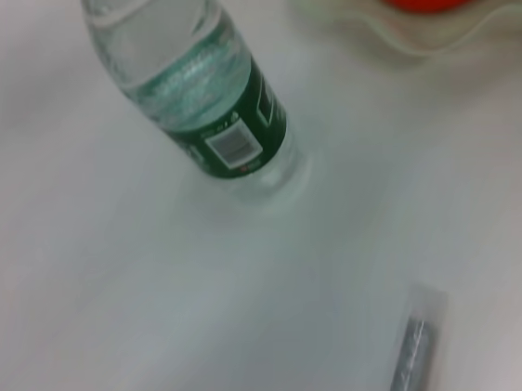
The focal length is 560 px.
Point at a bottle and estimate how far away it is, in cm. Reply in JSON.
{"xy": [176, 56], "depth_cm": 23.4}
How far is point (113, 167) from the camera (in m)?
0.381
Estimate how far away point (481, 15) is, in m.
0.329
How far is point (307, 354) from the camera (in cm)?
28.8
